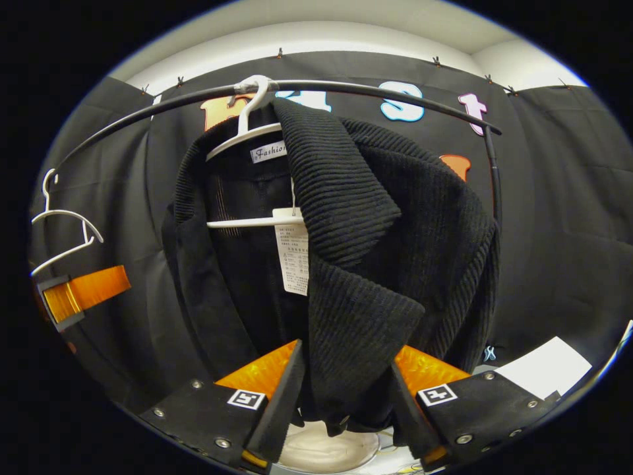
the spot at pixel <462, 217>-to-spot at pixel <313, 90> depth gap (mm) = 95
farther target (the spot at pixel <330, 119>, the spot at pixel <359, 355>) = spot at pixel <330, 119>
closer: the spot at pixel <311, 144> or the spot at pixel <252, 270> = spot at pixel <311, 144>
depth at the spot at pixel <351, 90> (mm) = 210
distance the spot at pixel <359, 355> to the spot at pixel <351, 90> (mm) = 315
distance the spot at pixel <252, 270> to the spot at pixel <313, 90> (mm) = 265
